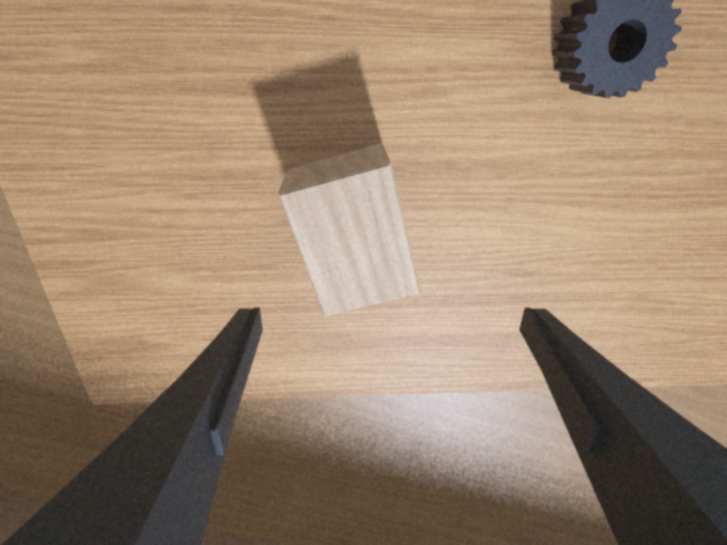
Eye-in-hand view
What's the distance between the gear located at (628, 51) and the block located at (350, 229)?
(A) 2 in (B) 5 in
(B) 5 in

Figure out whether pixel (3, 481) or pixel (383, 91) is nearer the camera.
(A) pixel (3, 481) (B) pixel (383, 91)
(B) pixel (383, 91)

Pick the farther one: pixel (673, 233) or the gear located at (628, 51).
(A) pixel (673, 233) (B) the gear located at (628, 51)
(A) pixel (673, 233)

